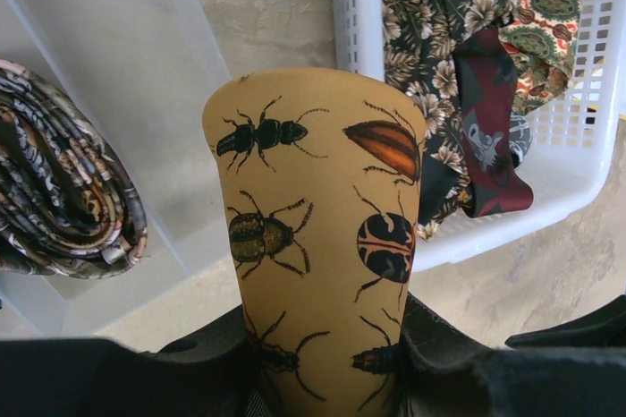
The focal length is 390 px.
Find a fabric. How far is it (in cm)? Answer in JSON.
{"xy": [61, 222], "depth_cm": 19.1}
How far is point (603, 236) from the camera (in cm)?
61.9
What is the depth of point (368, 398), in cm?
8.1
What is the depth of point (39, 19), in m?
0.202
